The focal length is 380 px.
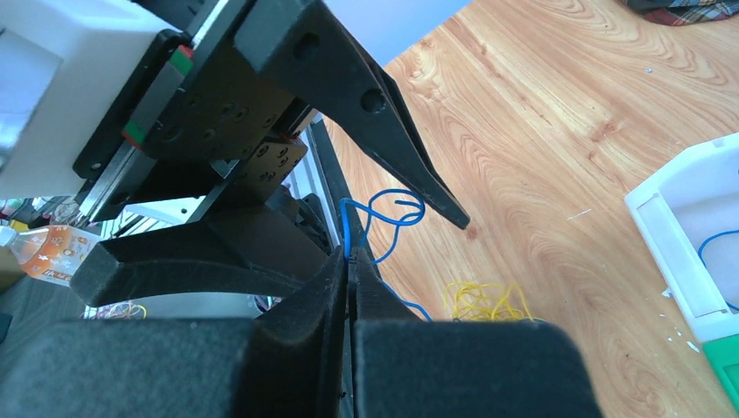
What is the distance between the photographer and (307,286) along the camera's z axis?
100 mm

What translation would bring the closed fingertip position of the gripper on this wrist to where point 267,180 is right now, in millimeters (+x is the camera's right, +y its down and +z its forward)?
(-40, -32, 26)

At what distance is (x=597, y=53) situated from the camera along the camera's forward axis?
0.425 meters

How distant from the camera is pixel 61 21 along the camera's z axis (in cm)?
7.3

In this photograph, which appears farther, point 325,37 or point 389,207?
point 389,207

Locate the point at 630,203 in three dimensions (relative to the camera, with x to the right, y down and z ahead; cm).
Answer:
(22.1, -0.3, 31.0)

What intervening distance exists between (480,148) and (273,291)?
358 millimetres

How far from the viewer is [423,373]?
31 millimetres

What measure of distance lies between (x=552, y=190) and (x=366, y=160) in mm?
252

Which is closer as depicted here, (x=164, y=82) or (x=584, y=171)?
(x=164, y=82)

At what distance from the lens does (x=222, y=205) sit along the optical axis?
15.8 centimetres

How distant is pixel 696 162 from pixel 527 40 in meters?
0.290

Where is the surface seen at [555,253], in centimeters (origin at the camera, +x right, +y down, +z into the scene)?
(18.0, 4.5, 35.3)

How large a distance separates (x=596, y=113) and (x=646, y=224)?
0.497ft

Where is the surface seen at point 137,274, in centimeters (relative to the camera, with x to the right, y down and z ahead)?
(-7.0, 2.1, 11.4)

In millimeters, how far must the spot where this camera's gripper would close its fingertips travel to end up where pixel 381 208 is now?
339

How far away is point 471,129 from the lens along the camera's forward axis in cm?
46.9

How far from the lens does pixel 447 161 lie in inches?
18.33

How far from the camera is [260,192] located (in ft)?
0.583

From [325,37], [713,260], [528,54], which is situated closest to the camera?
[325,37]

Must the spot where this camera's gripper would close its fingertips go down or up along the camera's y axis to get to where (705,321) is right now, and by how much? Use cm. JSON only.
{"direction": "down", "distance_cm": 5.7}

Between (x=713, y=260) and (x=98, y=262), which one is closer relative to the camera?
(x=98, y=262)

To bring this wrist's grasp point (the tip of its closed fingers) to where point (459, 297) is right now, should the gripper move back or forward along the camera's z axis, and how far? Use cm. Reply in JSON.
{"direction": "forward", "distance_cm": 23.3}

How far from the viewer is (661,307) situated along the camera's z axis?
295 mm

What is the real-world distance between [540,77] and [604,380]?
33.5cm

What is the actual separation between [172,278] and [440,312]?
0.308 meters

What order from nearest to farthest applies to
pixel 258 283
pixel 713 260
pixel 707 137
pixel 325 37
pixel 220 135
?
pixel 325 37
pixel 220 135
pixel 258 283
pixel 713 260
pixel 707 137
